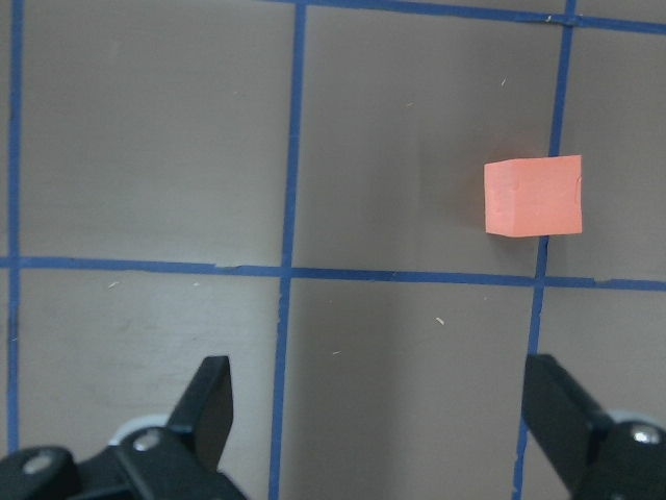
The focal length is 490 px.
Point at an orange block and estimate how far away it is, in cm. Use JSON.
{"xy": [533, 193], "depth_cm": 39.0}
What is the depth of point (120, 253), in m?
0.428
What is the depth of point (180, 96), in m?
0.415
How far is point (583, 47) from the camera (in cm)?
43.8
